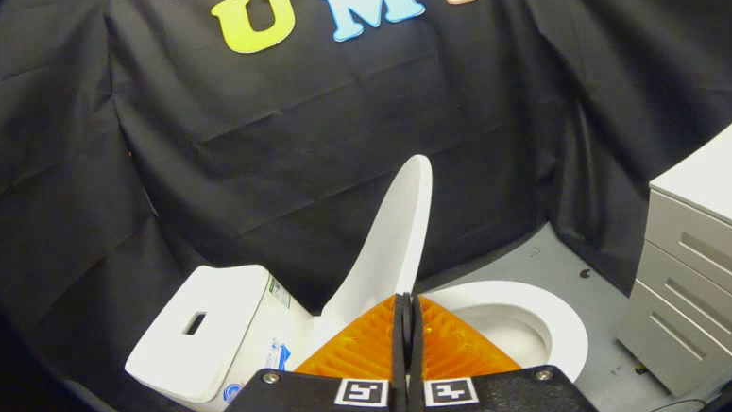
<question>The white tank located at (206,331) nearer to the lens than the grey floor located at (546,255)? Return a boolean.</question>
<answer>True</answer>
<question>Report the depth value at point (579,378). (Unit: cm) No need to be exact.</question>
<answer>About 52 cm</answer>
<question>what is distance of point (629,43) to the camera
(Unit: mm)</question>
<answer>About 552 mm</answer>
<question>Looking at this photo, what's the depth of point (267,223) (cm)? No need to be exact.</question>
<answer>About 106 cm</answer>
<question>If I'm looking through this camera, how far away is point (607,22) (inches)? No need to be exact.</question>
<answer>About 23 in</answer>
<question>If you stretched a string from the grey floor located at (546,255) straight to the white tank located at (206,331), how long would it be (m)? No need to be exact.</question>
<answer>About 1.07 m</answer>
